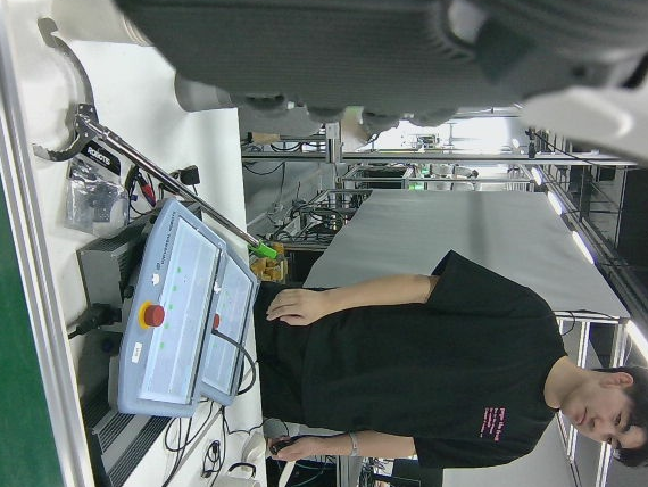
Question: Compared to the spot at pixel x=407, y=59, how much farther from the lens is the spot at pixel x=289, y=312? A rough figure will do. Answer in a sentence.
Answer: The range offset of the spot at pixel x=289, y=312 beyond the spot at pixel x=407, y=59 is 42 in.

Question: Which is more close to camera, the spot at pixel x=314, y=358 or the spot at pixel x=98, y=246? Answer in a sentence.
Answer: For the spot at pixel x=314, y=358 versus the spot at pixel x=98, y=246, closer to the camera is the spot at pixel x=98, y=246.

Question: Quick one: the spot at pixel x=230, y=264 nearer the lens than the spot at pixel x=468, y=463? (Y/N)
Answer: Y

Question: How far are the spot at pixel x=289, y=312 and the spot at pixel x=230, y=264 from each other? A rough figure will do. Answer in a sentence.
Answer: The 3D distance between the spot at pixel x=289, y=312 and the spot at pixel x=230, y=264 comes to 8 in.

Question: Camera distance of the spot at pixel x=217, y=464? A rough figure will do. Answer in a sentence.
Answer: The distance between the camera and the spot at pixel x=217, y=464 comes out to 45 in.

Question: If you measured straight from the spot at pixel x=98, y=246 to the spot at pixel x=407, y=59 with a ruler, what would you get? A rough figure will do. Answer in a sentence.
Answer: A straight line from the spot at pixel x=98, y=246 to the spot at pixel x=407, y=59 would be 28 in long.

